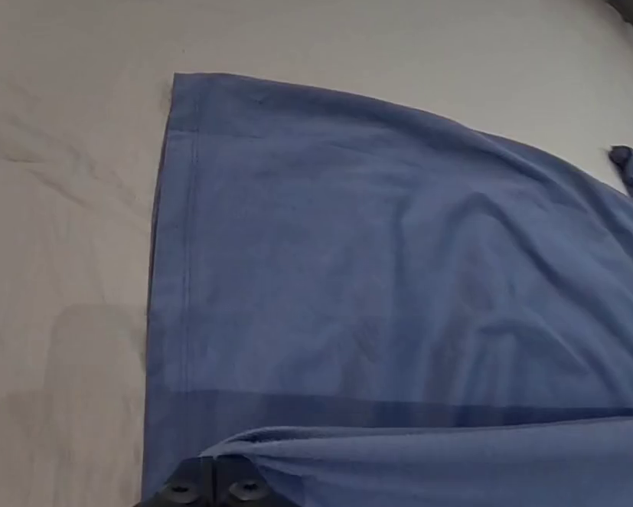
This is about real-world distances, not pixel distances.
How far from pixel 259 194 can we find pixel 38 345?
0.483 ft

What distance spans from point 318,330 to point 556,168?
274mm

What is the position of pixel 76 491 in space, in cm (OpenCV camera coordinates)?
(-9.7, 10.3, 14.7)

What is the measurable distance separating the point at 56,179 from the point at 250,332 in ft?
0.47

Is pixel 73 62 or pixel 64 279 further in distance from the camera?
pixel 73 62

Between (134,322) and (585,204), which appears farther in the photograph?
(585,204)

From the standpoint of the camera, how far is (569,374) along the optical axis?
0.27m

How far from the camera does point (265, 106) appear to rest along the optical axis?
29.3 centimetres

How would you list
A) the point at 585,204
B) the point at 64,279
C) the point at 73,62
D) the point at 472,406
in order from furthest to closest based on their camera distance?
the point at 585,204, the point at 73,62, the point at 472,406, the point at 64,279

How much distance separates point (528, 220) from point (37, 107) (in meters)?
0.36

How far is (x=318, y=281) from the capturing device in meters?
0.23

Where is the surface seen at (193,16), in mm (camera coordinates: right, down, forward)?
(-95, -206, 330)

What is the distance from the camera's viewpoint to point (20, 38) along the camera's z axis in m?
0.27

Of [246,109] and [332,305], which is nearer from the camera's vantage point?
[332,305]

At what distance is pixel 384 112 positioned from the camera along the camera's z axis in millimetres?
315

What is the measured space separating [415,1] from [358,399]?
46.3 cm

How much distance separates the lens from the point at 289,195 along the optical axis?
25.9 centimetres

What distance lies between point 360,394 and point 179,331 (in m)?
0.10

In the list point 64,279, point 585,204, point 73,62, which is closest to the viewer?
point 64,279

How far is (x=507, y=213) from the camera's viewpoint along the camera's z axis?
0.31 m

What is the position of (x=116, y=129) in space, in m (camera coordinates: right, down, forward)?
(-0.122, -0.080, 0.245)

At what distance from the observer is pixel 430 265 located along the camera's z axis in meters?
0.27

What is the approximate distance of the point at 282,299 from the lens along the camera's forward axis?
22.3cm
